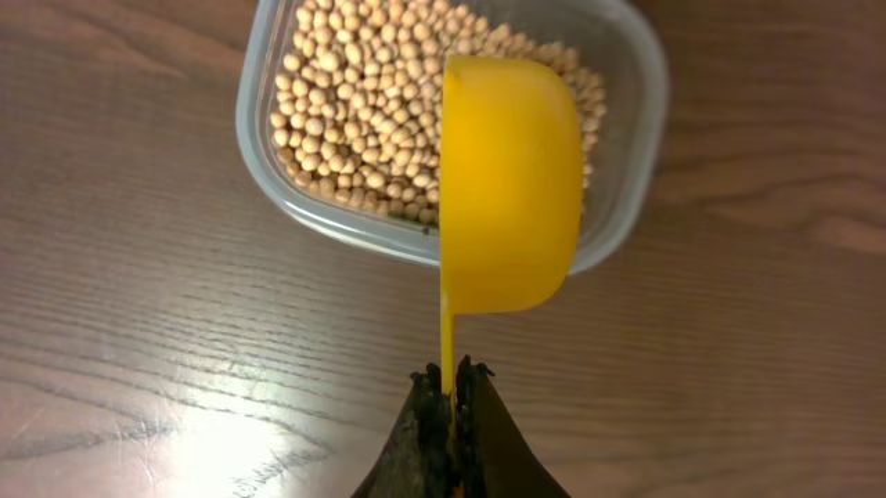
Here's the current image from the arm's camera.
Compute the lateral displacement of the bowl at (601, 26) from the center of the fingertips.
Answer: Something like 2.6 inches to the right.
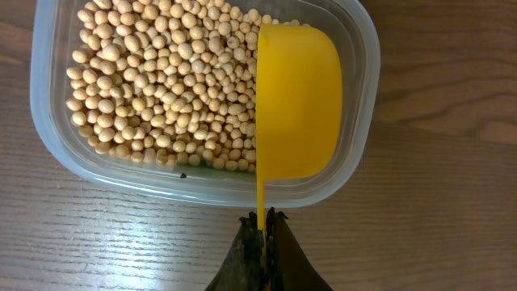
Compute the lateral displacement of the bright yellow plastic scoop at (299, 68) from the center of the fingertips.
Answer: Something like 0.6 inches to the right.
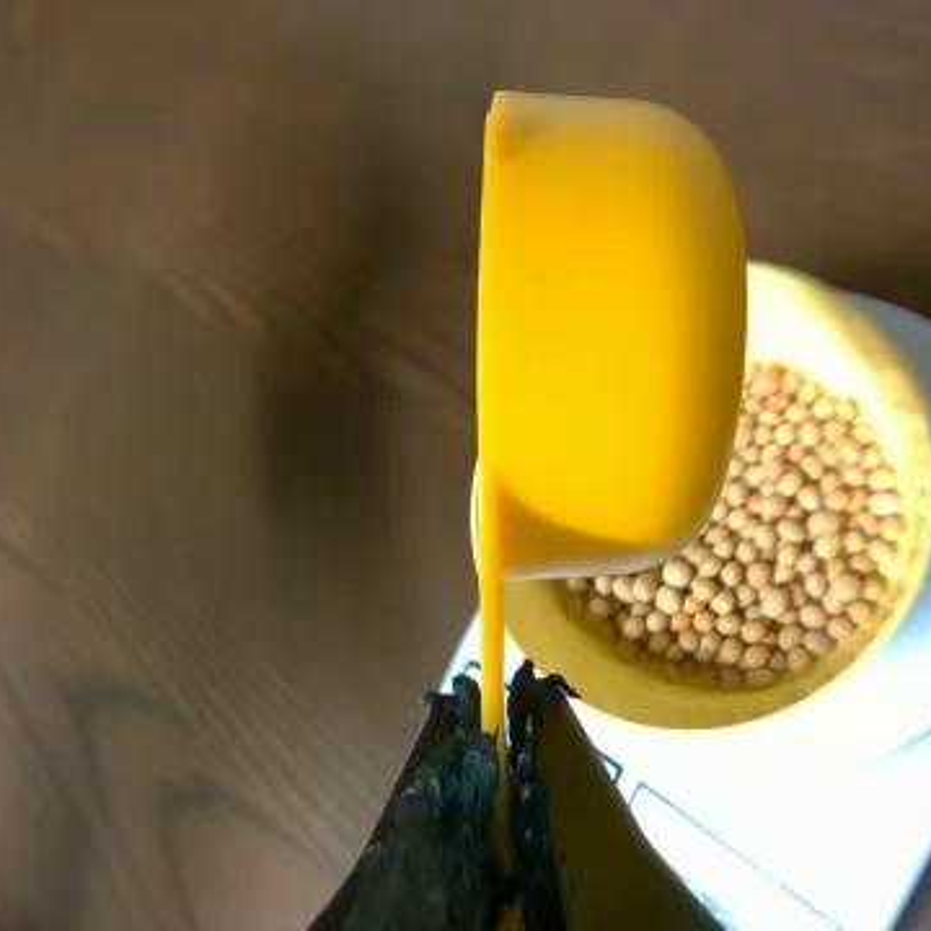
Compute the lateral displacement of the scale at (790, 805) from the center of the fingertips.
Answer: Something like 3.4 inches to the right.
